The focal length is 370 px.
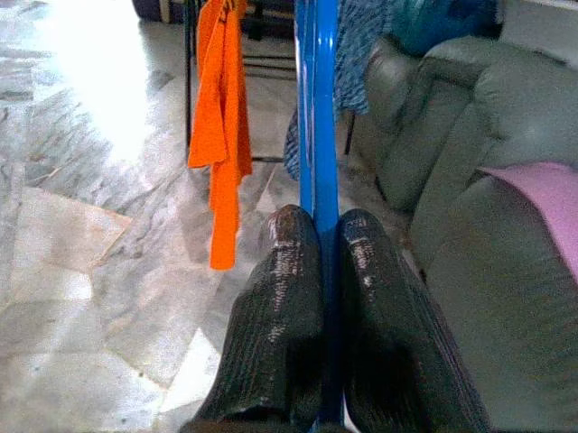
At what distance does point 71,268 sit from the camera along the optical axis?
2.780 ft

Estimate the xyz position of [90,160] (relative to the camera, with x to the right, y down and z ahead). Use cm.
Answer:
(-60.6, -15.8, 110.0)

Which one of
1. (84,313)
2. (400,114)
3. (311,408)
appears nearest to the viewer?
(311,408)

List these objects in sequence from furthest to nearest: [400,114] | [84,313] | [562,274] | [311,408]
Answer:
[400,114] → [84,313] → [562,274] → [311,408]

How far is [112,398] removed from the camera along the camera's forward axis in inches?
26.67

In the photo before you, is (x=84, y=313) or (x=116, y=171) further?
(x=116, y=171)

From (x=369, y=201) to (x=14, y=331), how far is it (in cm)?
96.7

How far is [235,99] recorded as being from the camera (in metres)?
0.601

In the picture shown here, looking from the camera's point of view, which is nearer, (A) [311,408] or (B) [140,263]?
(A) [311,408]

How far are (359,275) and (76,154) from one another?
1251mm

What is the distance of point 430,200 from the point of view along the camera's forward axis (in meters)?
0.913

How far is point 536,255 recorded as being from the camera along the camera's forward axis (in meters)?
0.574

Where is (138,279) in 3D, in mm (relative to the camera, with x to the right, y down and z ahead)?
(-357, 158, 854)

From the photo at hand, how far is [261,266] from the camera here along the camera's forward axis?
0.069 m

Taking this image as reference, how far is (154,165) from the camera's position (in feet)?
3.719

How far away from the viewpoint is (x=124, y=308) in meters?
0.800

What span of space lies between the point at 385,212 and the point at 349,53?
0.622 metres

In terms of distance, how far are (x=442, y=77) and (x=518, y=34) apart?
0.735 feet

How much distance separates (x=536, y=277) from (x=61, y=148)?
49.44 inches

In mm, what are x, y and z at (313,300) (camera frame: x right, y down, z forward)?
(4, 15, 62)

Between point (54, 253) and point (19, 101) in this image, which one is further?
point (19, 101)

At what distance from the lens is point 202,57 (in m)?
0.582

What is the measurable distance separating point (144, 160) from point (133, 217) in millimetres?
246
